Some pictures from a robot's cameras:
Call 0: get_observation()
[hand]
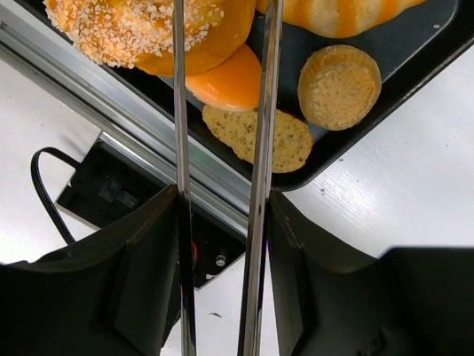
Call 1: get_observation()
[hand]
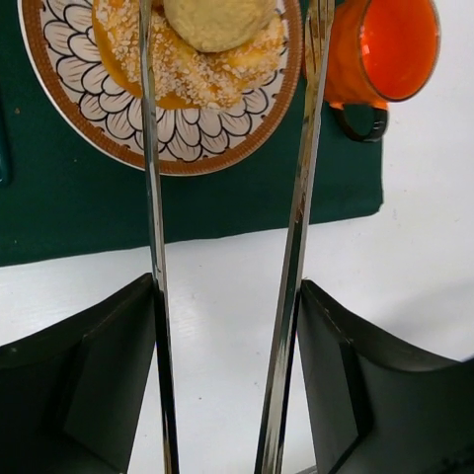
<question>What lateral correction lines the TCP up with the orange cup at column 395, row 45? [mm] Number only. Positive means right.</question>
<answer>138</answer>
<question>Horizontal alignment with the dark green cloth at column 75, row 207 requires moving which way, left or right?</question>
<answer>left</answer>
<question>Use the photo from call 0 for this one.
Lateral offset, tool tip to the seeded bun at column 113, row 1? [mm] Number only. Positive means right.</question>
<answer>-62</answer>
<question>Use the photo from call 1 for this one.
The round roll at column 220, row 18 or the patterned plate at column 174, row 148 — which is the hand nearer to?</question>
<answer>round roll</answer>
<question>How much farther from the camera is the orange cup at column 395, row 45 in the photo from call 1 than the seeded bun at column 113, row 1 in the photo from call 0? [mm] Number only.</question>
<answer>148</answer>
